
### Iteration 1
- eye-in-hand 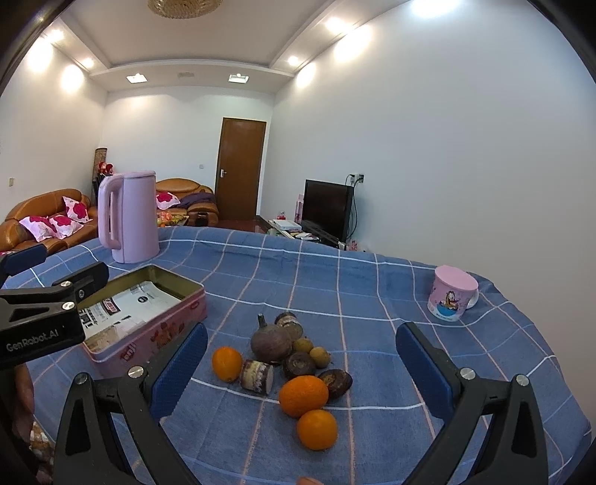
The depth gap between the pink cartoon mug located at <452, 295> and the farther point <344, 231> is 54 inches.
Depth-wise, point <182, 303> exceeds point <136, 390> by 9 inches.

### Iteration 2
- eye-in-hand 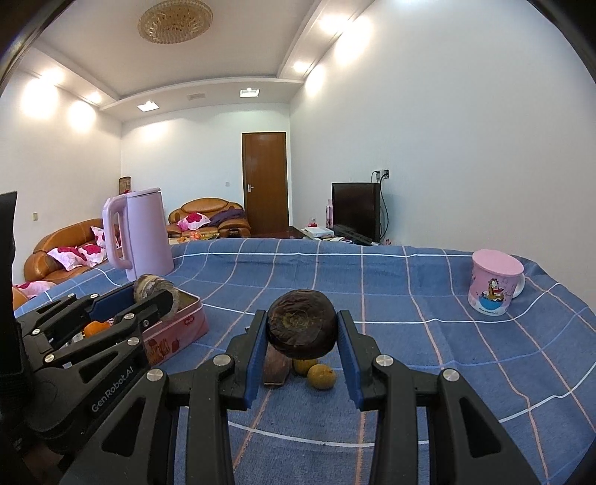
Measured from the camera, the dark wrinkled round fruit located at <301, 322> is 4 inches away.

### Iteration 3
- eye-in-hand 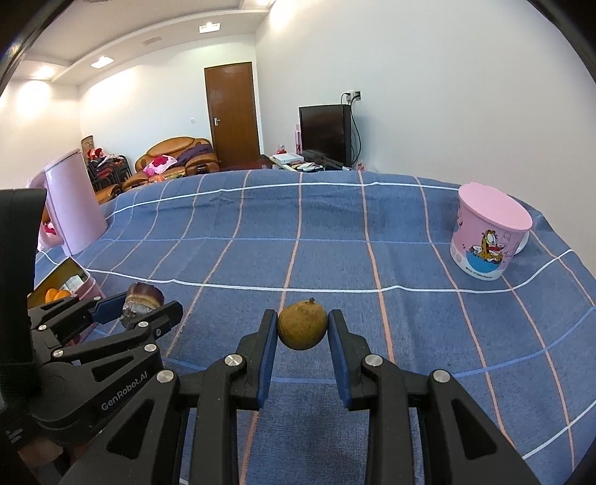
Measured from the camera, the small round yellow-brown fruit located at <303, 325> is 4 inches away.
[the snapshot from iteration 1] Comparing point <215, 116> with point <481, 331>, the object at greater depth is point <215, 116>.
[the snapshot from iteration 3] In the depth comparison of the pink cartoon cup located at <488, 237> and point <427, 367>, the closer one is point <427, 367>.
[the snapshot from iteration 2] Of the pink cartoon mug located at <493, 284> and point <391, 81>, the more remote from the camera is point <391, 81>.
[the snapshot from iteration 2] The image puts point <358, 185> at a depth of 68 inches.
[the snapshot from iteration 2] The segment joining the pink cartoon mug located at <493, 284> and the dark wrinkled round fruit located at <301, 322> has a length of 13 inches.
